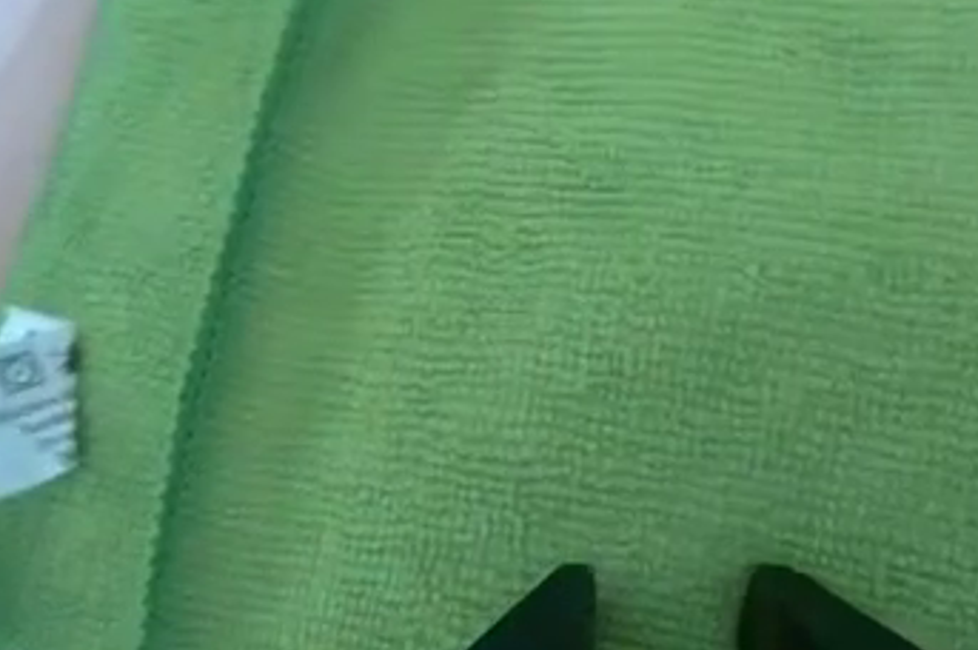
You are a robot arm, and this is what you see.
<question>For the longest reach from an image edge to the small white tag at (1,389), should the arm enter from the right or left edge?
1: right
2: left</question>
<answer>1</answer>
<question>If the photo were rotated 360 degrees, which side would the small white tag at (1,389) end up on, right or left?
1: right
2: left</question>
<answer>2</answer>
